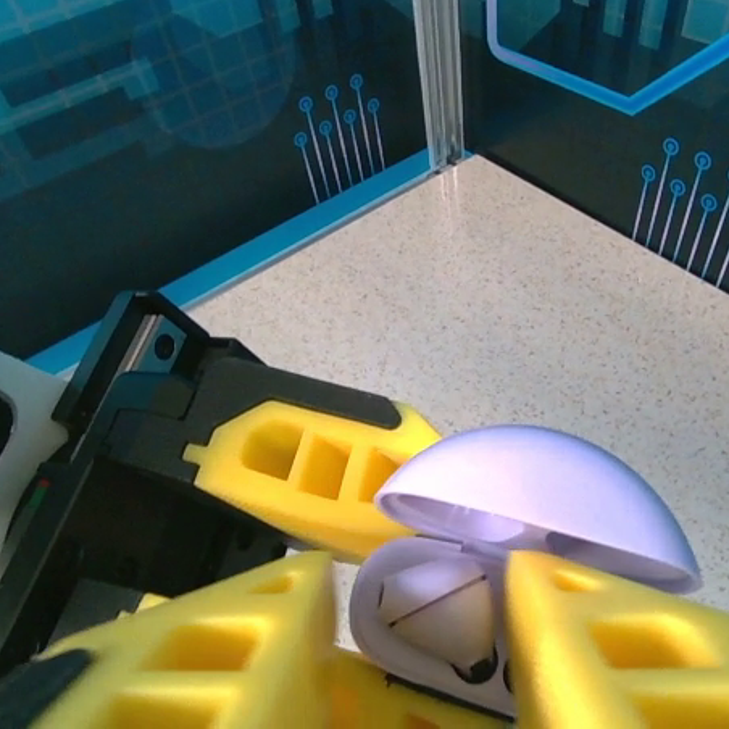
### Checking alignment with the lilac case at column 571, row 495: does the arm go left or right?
right

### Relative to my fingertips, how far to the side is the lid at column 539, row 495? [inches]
0.6 in to the right

